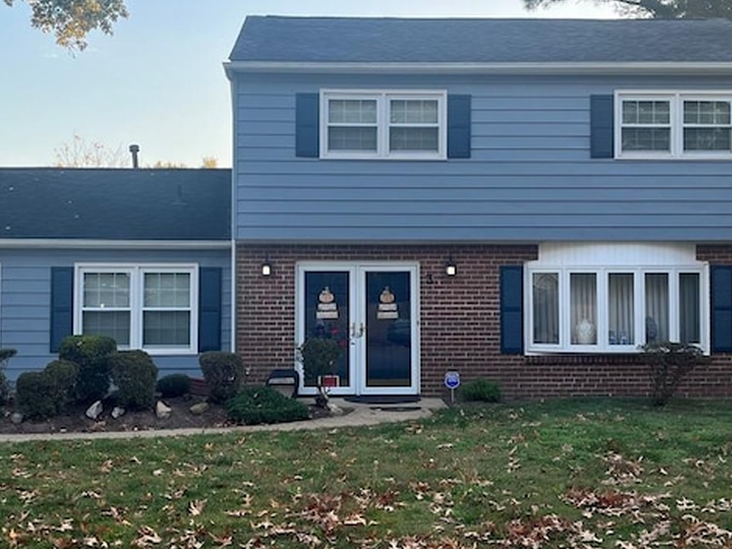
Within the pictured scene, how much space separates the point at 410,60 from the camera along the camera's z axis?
12.9m

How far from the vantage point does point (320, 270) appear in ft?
43.4

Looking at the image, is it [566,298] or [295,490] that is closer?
[295,490]

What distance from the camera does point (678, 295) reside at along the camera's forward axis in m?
13.2

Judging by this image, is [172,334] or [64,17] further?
[64,17]

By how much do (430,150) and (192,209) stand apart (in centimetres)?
450

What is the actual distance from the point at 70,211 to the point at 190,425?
5673 millimetres

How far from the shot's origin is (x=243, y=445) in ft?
30.4

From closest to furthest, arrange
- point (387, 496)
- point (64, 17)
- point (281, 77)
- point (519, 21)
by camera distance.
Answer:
1. point (387, 496)
2. point (281, 77)
3. point (519, 21)
4. point (64, 17)

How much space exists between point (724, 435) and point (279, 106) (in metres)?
7.70

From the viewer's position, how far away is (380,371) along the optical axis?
1322 cm

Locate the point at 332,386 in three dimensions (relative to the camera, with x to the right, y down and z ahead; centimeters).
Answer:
(-52, 171, 1301)

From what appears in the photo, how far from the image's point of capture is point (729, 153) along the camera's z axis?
43.0ft

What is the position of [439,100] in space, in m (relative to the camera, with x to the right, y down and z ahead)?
(1.14, -2.68, 13.06)

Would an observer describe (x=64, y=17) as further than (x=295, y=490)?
Yes

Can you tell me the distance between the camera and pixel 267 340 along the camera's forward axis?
13014 mm

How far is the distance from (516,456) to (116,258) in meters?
7.92

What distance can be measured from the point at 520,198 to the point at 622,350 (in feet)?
9.22

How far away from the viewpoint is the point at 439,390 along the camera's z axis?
13098 mm

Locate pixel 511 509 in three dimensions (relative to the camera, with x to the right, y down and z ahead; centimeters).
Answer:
(114, 184, 664)

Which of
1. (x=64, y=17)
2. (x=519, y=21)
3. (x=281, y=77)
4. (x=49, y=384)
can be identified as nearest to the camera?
(x=49, y=384)

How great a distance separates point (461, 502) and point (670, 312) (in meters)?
7.61

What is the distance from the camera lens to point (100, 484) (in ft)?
24.4
